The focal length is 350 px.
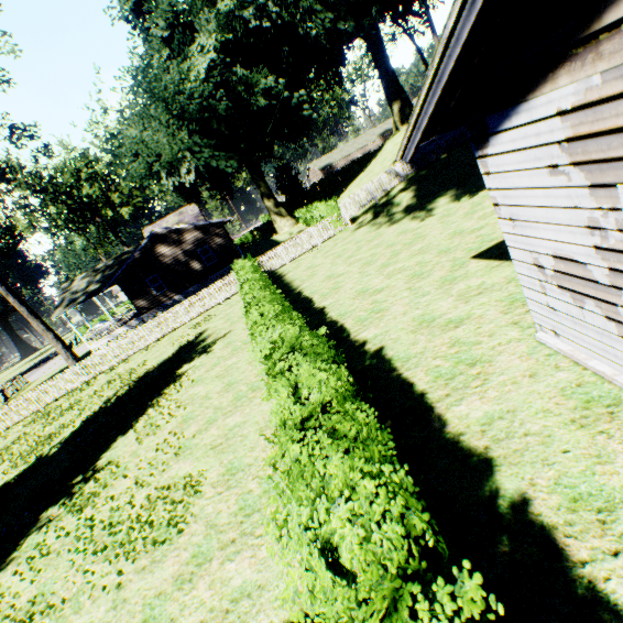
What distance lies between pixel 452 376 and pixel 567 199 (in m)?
3.36

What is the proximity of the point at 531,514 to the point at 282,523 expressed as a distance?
2633 mm

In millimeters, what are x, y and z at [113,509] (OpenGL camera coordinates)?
(-4324, -4321, -7963)

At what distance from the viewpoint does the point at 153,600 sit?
5256 mm

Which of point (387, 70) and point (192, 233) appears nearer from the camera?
point (192, 233)

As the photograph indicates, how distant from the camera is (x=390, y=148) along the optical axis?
3559 cm

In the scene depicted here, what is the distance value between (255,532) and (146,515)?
3082 mm

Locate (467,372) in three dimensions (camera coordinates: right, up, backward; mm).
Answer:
(2664, -1028, -5969)

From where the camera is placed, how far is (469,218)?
1295 cm

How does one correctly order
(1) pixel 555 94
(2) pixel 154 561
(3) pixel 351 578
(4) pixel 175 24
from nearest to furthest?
(3) pixel 351 578, (1) pixel 555 94, (2) pixel 154 561, (4) pixel 175 24

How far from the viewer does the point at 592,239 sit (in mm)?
3584

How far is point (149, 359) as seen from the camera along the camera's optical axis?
1956cm

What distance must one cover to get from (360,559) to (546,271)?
4245mm

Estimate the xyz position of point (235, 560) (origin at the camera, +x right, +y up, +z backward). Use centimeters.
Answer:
(-107, -352, -511)

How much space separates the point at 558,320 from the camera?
498cm

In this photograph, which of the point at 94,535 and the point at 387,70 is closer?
the point at 94,535

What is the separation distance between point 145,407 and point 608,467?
510 inches

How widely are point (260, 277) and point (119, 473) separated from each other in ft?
25.8

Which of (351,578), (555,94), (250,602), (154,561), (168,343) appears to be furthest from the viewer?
(168,343)

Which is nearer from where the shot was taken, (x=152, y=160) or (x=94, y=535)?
(x=94, y=535)

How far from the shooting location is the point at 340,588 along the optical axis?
2.25 metres

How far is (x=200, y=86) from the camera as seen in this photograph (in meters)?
26.3

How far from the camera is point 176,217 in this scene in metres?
69.1
